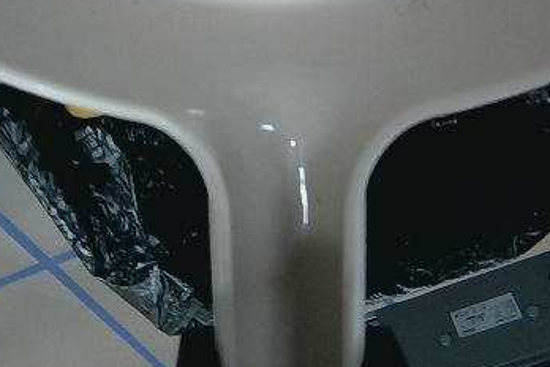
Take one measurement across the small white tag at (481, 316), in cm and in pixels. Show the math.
Physical span ≈ 13.1 cm
Edges: (455, 325), (515, 305)
Span in the image = √((515 - 455)² + (325 - 305)²) = 63 px
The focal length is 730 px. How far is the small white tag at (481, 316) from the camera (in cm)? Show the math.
Distance from the camera = focal length × physical span / span in the image = 730 × 13.1 / 63 = 151.8 cm
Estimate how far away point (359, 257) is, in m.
0.139
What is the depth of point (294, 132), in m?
0.151
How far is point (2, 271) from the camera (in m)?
0.610
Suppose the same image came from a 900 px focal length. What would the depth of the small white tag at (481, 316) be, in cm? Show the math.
Distance from the camera = focal length × physical span / span in the image = 900 × 13.1 / 63 = 187.1 cm
